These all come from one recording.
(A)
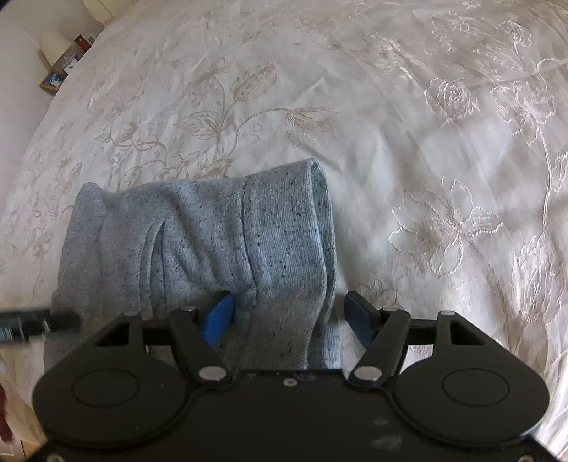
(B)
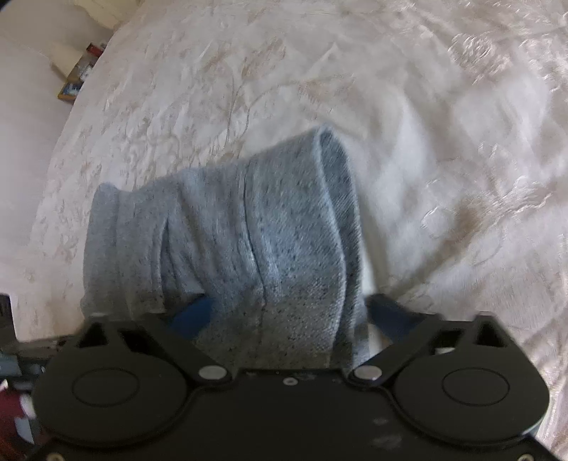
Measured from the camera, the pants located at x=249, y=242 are 5.5 inches away.
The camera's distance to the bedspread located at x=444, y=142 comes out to 5.2 inches.
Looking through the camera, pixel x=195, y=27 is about 13.1 inches away.
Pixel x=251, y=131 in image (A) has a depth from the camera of 8.7 inches.
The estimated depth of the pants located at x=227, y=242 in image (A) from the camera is 5.8 inches.
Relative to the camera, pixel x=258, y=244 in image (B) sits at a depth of 5.4 inches.
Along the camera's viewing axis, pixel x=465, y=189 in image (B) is 4.8 inches out.
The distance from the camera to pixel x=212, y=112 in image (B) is 9.0 inches.
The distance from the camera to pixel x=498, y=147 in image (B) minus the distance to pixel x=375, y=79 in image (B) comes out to -1.8 inches.
